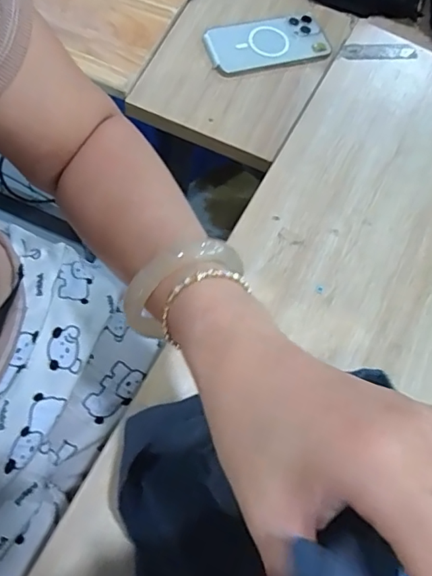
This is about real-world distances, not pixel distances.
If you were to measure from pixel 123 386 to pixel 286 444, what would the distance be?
327 millimetres

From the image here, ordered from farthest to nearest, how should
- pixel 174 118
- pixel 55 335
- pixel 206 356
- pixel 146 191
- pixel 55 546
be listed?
1. pixel 174 118
2. pixel 55 335
3. pixel 55 546
4. pixel 146 191
5. pixel 206 356

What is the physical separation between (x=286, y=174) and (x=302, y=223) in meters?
0.058

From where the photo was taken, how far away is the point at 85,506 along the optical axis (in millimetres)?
409

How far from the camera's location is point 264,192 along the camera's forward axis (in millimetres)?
519

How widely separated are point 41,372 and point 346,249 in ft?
1.016

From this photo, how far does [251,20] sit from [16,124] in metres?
0.474

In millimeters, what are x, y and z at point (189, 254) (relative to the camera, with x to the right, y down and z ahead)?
(-14, -18, 260)

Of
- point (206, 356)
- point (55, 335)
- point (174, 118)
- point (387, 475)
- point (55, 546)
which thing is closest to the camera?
point (387, 475)

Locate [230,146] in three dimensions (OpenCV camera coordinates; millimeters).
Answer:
(17, -169, 588)

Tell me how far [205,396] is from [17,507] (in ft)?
1.013

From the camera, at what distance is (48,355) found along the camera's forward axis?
0.452 meters

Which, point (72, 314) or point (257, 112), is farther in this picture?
point (257, 112)

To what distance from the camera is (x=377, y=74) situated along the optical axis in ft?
1.987

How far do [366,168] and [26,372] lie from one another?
1.288ft

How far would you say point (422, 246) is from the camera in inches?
20.77

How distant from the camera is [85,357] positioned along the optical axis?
456mm

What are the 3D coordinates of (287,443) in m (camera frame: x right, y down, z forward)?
(0.024, 0.051, 0.178)

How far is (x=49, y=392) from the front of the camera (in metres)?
0.436

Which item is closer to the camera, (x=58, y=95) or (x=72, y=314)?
(x=58, y=95)

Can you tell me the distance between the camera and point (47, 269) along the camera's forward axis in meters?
0.454

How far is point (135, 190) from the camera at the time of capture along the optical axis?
295 mm

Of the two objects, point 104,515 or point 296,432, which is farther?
point 104,515
